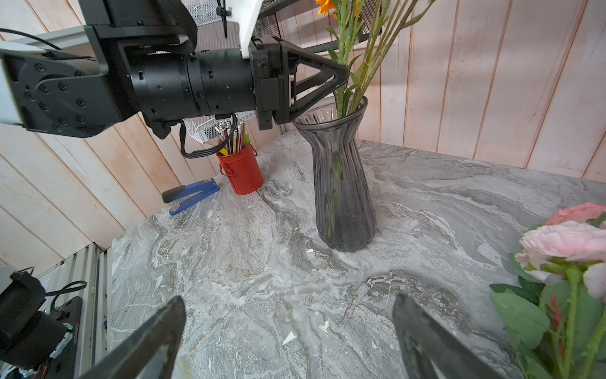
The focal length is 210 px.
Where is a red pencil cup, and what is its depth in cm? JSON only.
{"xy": [238, 165], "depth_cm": 55.1}
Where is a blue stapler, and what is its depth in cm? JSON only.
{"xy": [207, 187], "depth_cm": 63.9}
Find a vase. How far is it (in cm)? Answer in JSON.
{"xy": [346, 221], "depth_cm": 30.2}
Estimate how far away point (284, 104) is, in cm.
20.2
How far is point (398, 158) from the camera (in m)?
0.520
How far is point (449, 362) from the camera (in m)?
0.066
